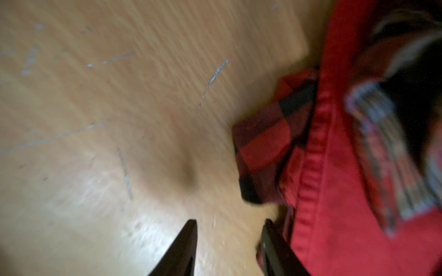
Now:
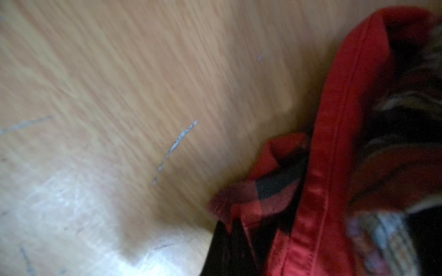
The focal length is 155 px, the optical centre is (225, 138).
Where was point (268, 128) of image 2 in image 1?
[282, 68]
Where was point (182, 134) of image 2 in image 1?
[218, 70]
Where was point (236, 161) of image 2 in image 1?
[258, 94]
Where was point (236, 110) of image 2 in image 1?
[257, 52]
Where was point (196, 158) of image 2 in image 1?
[228, 90]
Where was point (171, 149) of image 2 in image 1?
[211, 81]
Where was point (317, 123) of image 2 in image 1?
[323, 56]
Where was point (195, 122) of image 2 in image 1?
[226, 60]
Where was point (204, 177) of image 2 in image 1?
[235, 106]
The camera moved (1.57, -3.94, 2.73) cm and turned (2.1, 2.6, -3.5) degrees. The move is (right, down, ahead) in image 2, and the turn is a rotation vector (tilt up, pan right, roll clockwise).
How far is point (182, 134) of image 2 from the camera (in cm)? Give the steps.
Same point in image 1: (218, 70)
Lens distortion: small
With the camera's turn undone = (218, 70) rotated by (-2.1, -2.6, 3.5) degrees = (215, 76)
Shift in y = 76 - 134 = -58 px
Pixels from centre = 76 - 138 = -62 px
Depth = (focal length × move down - pixels from centre × move ahead) / shift = (155 × (-3.94) - (-62) × 2.73) / (-58) = (-610.7 - (-169.26)) / (-58) = -441.44 / (-58) = 7.6 cm
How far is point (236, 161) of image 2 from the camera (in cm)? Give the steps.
Same point in image 1: (258, 94)
Lens distortion: small
With the camera's turn undone = (258, 94) rotated by (-2.1, -2.6, 3.5) degrees = (253, 102)
Shift in y = 102 - 161 = -59 px
Pixels from centre = 102 - 138 = -36 px
Depth = (focal length × move down - pixels from centre × move ahead) / shift = (155 × (-3.94) - (-36) × 2.73) / (-59) = (-610.7 - (-98.28)) / (-59) = -512.42 / (-59) = 8.7 cm
